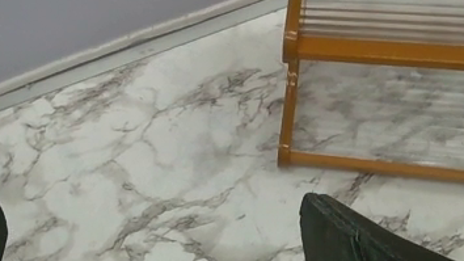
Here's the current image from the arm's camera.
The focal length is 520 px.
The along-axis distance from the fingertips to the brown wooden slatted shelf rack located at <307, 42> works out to 24.7 centimeters.
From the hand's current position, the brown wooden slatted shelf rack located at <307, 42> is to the right.
